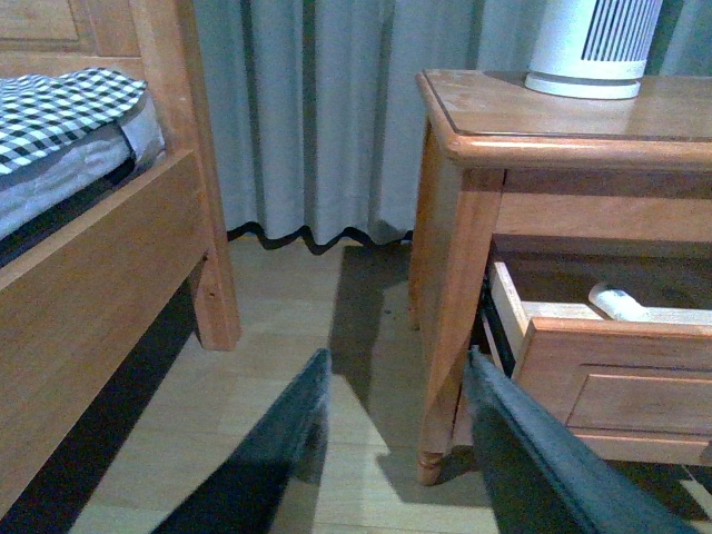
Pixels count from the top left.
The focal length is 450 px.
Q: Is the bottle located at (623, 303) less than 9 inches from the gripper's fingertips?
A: No
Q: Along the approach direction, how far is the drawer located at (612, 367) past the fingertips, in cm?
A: 16.2
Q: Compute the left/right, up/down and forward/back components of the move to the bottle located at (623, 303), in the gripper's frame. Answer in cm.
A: right by 23.5, down by 15.5, forward by 25.6
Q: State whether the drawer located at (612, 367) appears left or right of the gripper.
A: right
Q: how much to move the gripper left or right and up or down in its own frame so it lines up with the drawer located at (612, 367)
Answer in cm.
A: right by 17.5, down by 14.7
